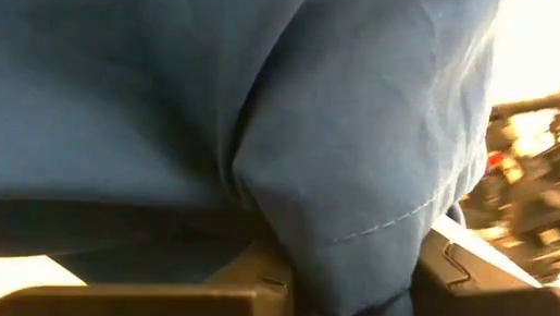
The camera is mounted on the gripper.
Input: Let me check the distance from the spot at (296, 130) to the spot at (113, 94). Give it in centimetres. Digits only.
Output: 4.7
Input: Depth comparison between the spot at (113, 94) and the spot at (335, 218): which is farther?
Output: spot at (113, 94)
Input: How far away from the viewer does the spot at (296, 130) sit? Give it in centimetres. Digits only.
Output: 6.6
